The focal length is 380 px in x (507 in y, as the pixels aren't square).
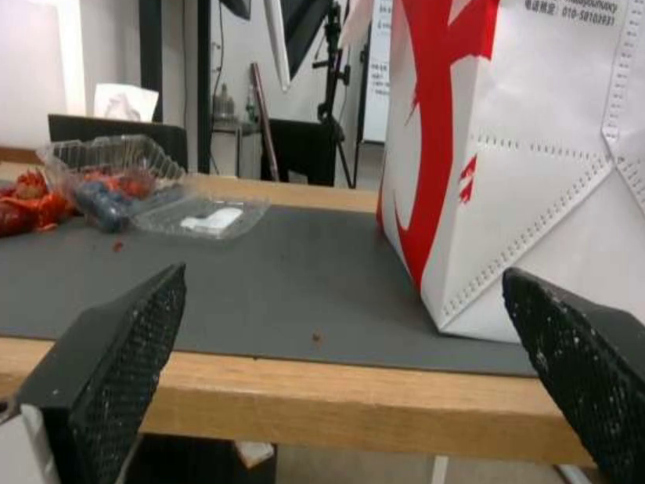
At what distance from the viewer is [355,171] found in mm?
2655

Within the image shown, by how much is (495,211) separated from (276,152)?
2625 millimetres

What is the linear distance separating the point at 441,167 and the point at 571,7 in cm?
9.7

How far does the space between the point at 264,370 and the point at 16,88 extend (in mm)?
852

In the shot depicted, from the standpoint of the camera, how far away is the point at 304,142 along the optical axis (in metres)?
2.720

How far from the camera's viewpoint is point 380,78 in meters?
2.491

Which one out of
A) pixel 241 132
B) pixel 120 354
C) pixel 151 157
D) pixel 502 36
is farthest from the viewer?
pixel 241 132

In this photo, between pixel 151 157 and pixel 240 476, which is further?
pixel 240 476

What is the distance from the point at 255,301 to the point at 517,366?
0.570 ft

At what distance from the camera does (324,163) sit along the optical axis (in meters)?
2.606

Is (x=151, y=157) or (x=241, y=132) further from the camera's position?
(x=241, y=132)

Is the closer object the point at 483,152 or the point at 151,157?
the point at 483,152

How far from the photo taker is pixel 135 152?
0.525 metres

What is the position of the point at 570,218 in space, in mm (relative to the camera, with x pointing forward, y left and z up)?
(241, -155, 11)

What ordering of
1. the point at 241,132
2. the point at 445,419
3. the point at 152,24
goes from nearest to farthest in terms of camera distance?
the point at 445,419
the point at 152,24
the point at 241,132

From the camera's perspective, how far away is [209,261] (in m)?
0.347

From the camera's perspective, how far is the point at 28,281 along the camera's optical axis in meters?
0.271

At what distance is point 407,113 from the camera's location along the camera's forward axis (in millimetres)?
325

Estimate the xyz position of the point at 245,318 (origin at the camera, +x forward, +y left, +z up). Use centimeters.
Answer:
(25.2, 5.2, -3.9)

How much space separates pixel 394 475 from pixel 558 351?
132.1 centimetres

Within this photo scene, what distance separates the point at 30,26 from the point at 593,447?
0.957 metres

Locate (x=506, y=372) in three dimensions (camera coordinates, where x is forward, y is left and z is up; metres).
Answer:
(0.218, -0.106, -0.056)

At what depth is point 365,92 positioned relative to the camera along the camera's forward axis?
2.512m
